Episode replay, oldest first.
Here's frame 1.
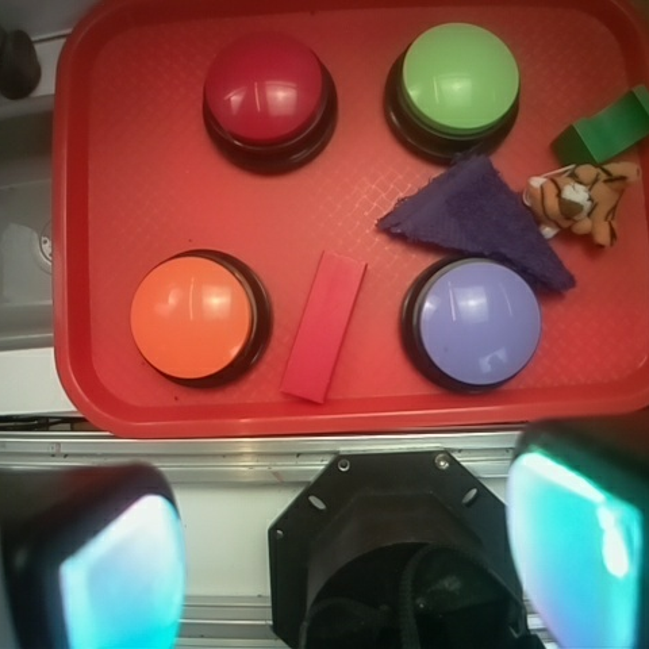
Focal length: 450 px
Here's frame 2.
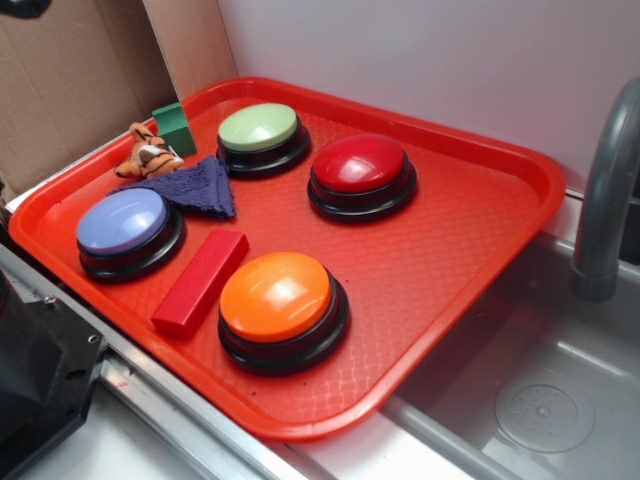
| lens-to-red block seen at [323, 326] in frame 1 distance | 0.280m |
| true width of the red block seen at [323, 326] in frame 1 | 0.028m |
